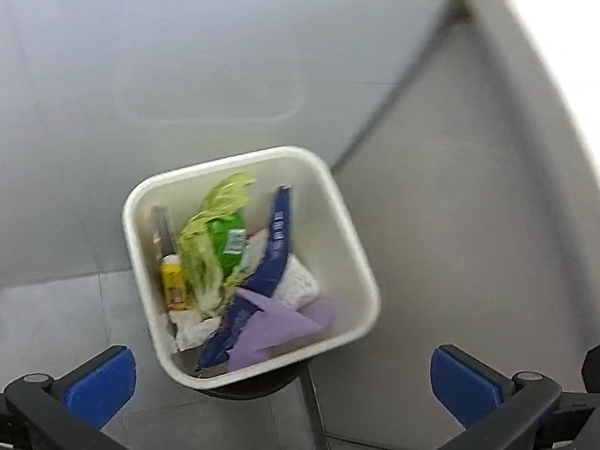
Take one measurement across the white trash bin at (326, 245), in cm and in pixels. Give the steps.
Physical span ≈ 21.9 cm
Opposite edges: (140, 295), (355, 232)
Span in the image = √((355 − 140)² + (295 − 232)²) = 224 px
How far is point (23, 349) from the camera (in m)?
0.75
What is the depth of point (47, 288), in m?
0.80
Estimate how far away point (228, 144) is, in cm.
47.6
